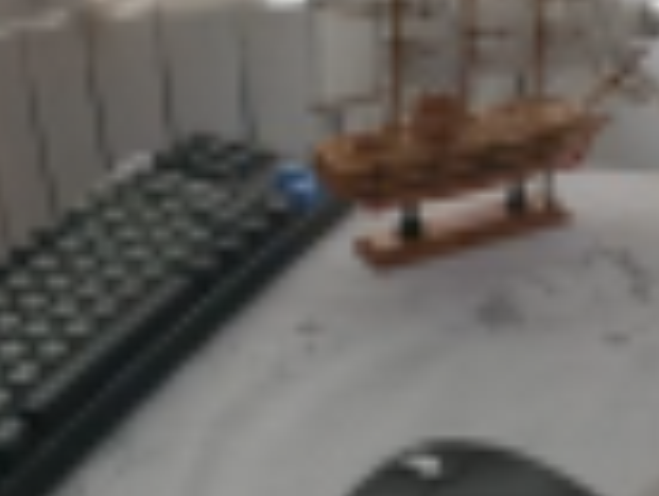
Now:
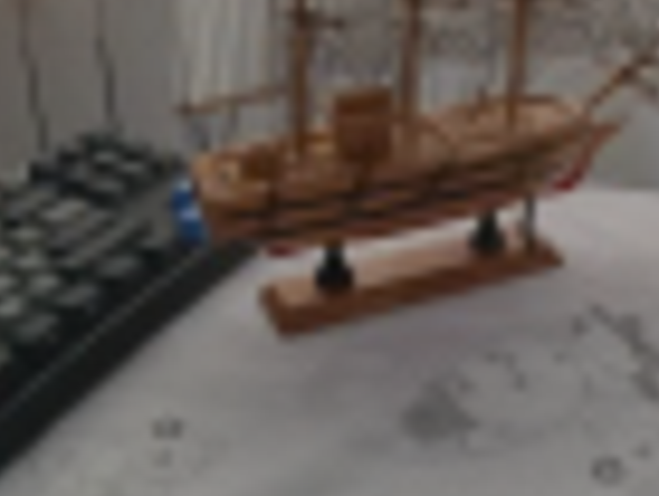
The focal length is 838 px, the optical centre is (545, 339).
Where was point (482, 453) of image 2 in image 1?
[532, 332]
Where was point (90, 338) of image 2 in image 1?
[242, 271]
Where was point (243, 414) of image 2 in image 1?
[362, 317]
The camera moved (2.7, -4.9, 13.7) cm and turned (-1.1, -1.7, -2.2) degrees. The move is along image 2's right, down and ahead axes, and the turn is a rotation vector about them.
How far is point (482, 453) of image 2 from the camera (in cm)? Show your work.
Match in image 1: (532, 332)
Lens distortion: small
Corrected for the turn = (532, 332) rotated by (1.1, 1.7, 2.2) degrees = (557, 316)
Disparity in y = 316 − 453 = -137 px
Pixels from centre = 316 − 339 = -23 px
Depth = (focal length × move down − pixels from centre × move ahead) / disparity = (838 × (-4.9) − (-23) × 13.7) / (-137) = (-4106.2 − (-315.1)) / (-137) = -3791.1 / (-137) = 27.7 cm
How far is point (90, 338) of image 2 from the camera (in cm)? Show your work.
Match in image 1: (242, 271)
Lens distortion: too large to triangulate
Depth by eye ≈ 28.0 cm
